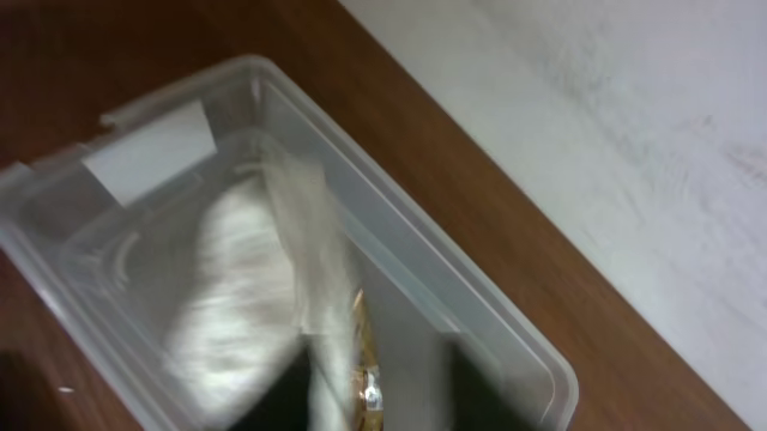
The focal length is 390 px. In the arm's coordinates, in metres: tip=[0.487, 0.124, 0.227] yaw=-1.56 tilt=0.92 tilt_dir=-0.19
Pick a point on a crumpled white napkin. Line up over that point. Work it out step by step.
Crumpled white napkin: at (246, 298)
Where the gripper would land: (307, 382)
Offset right in the image ≈ -0.051 m
Offset up in the image ≈ 0.056 m
Image right, in the arm's axes = (cos(yaw), sin(yaw)) = (cos(-1.56), sin(-1.56)) = (0.011, -1.000)
Image up, in the arm's axes = (-sin(yaw), cos(yaw)) = (1.000, 0.011)
Move = offset right × image right + offset up × image up = -0.051 × (0.011, -1.000) + 0.056 × (1.000, 0.011) = (0.055, 0.052) m
New position = tip + move = (0.487, 0.124) + (0.055, 0.052) = (0.542, 0.176) m
Length of the move = √(0.055² + 0.052²) = 0.076 m
Lined up before the move (within 0.02 m)? 0.076 ≥ 0.02, so no
